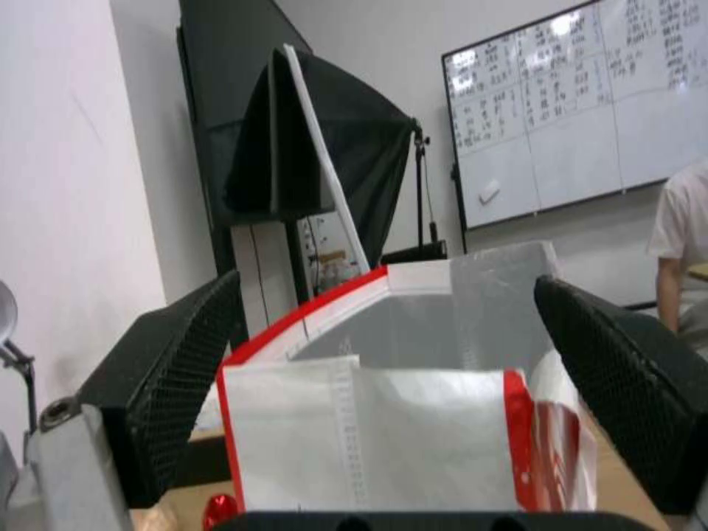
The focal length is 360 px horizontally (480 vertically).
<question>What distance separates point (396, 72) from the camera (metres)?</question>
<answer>2.532 metres.</answer>
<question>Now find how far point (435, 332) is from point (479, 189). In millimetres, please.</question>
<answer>2058 millimetres.</answer>
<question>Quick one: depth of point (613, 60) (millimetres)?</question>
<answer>2077 millimetres.</answer>
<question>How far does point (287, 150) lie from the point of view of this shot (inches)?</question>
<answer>45.0 inches.</answer>
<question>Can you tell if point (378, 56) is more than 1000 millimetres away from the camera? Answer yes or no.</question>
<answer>Yes.</answer>
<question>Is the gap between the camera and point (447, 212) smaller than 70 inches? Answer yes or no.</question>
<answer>No.</answer>
